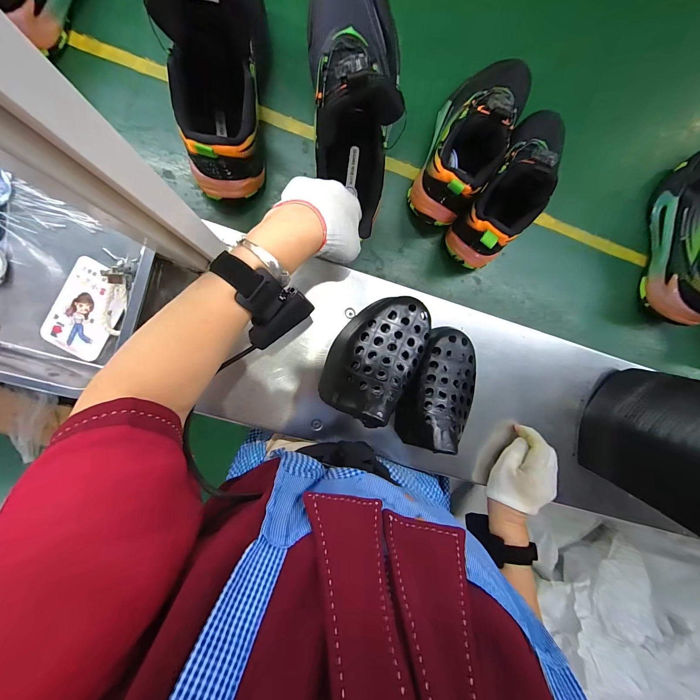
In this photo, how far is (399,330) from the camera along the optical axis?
319mm

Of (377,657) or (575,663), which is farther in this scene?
(575,663)

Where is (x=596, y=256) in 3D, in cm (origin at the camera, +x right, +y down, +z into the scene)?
(39.3, -14.9, 47.5)

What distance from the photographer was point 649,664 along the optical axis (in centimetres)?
56.4

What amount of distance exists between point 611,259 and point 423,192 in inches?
13.38

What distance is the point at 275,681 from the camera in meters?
0.136

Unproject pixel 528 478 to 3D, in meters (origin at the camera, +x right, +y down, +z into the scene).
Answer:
(0.230, 0.165, 0.384)

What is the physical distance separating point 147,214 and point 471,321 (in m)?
0.377

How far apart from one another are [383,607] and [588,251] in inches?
21.73

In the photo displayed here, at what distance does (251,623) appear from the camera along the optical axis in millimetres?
149

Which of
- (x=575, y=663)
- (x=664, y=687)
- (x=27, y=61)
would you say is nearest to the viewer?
(x=27, y=61)

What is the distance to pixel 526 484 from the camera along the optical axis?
1.263ft

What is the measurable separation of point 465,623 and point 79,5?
2.428 feet

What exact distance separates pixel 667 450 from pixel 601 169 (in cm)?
52.3

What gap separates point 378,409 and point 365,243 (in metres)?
0.268

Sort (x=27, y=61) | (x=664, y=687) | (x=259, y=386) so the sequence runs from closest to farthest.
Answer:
(x=27, y=61), (x=259, y=386), (x=664, y=687)

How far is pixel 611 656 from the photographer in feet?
1.688

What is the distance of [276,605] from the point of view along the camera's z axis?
0.519 feet

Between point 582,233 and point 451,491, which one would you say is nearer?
point 582,233

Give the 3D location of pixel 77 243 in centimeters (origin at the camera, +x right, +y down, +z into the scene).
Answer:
(-32.1, -12.6, 35.2)

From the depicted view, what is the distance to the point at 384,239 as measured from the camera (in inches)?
17.41

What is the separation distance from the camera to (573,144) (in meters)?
0.629

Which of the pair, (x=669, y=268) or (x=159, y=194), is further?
(x=669, y=268)
